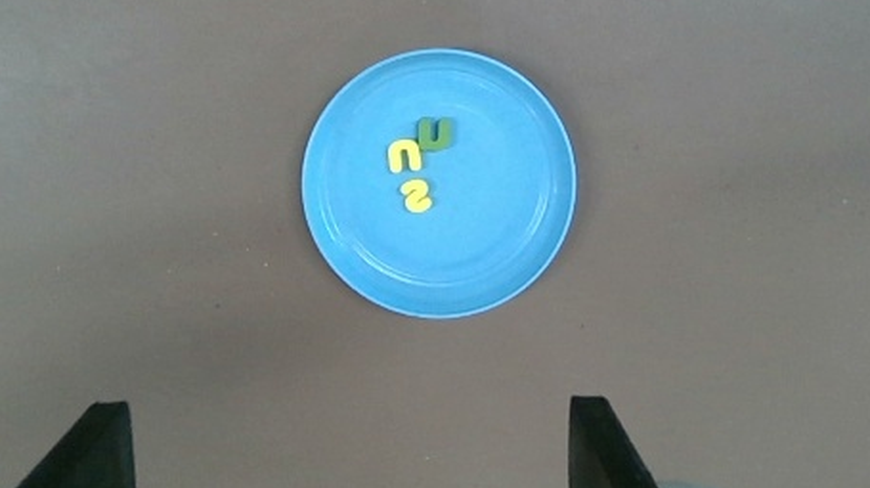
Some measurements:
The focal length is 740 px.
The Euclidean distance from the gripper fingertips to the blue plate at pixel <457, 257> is 0.40 meters.
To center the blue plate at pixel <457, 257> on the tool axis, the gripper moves 0.05 meters to the right and 0.06 meters down.
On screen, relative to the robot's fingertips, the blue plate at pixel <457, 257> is higher.
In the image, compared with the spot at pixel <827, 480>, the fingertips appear higher.
